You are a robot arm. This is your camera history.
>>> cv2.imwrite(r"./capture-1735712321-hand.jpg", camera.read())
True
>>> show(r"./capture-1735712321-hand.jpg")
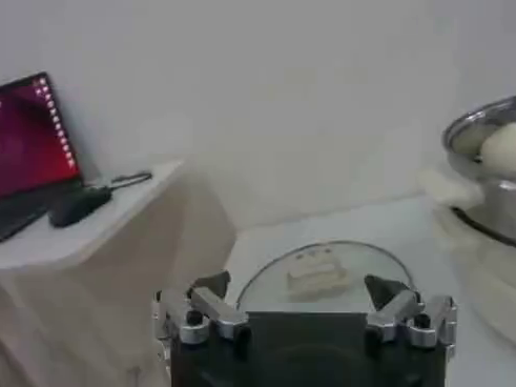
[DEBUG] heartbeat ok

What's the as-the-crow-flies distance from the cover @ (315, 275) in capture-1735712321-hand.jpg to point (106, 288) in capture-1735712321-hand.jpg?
742 millimeters

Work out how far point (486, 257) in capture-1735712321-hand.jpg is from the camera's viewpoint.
352 millimeters

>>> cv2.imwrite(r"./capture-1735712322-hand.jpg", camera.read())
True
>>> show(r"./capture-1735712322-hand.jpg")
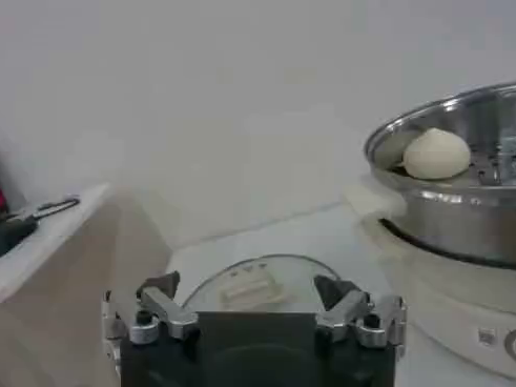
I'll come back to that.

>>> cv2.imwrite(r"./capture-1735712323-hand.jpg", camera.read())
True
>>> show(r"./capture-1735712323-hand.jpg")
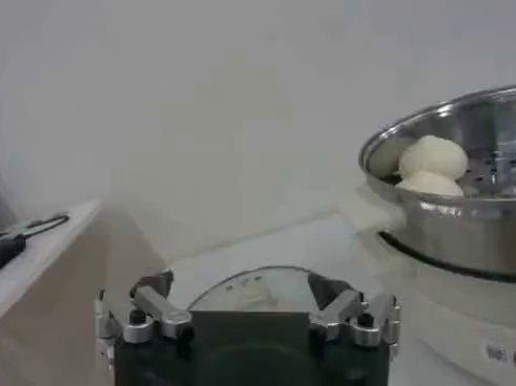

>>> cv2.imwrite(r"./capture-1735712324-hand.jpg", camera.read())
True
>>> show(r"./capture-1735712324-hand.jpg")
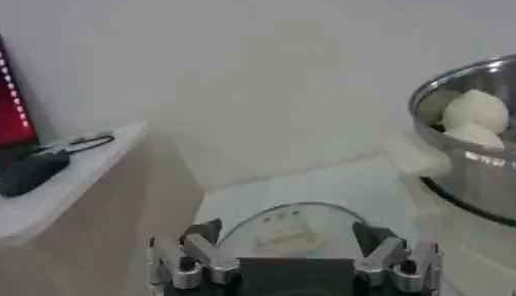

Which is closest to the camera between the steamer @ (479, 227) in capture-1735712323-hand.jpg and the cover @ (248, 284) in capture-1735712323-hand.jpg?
the steamer

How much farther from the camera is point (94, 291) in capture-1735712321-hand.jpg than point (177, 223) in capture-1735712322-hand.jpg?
236 millimeters

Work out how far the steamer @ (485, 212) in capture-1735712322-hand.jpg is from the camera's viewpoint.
283 millimeters

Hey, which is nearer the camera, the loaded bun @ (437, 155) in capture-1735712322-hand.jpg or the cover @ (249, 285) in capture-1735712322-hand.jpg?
the loaded bun

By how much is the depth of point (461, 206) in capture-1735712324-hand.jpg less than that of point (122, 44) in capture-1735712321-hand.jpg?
423 millimeters

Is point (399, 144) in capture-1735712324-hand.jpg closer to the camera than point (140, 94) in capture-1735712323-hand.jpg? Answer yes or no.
yes

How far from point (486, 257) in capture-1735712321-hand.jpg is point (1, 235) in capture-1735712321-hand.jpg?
735 millimeters

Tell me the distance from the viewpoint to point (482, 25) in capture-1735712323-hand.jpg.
628 millimeters

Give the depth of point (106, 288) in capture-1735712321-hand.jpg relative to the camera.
1033 millimeters

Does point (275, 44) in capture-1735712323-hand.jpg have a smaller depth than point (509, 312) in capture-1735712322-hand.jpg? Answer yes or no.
no

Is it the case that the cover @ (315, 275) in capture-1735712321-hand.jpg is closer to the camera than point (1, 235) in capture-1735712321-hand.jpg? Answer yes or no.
yes

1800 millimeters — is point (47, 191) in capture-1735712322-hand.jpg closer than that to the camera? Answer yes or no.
yes

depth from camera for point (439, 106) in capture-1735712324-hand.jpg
451 millimeters

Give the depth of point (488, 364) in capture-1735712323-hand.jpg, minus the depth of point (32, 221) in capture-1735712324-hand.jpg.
-79 millimeters

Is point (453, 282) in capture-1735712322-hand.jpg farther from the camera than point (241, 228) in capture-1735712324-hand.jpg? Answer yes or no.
no

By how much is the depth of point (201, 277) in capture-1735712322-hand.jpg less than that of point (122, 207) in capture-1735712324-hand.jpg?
201 millimeters

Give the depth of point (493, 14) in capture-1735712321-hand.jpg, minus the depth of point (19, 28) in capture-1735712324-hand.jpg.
-154 millimeters

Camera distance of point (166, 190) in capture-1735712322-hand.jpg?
778 millimeters

